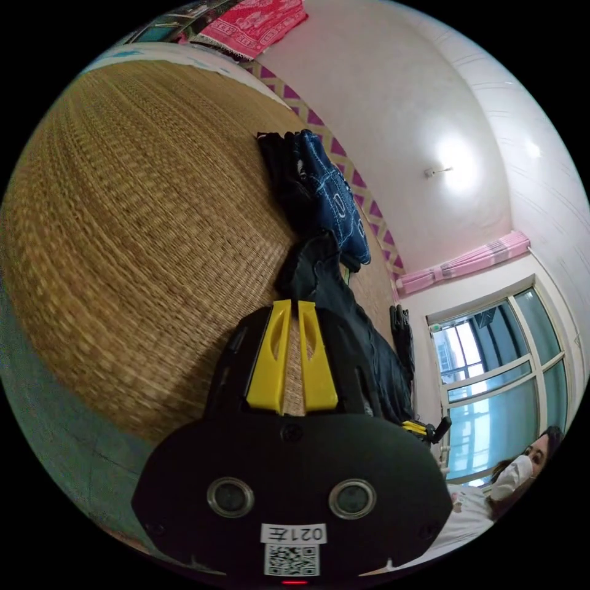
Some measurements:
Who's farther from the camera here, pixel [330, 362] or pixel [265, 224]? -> pixel [265, 224]
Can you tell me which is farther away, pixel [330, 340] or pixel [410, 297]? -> pixel [410, 297]
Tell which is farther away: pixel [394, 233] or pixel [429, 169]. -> pixel [394, 233]
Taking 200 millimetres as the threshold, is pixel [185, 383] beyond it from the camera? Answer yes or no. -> no
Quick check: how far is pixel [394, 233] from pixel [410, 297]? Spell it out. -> eight hundred twenty-seven millimetres
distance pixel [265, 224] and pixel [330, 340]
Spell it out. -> one hundred eighty-three millimetres
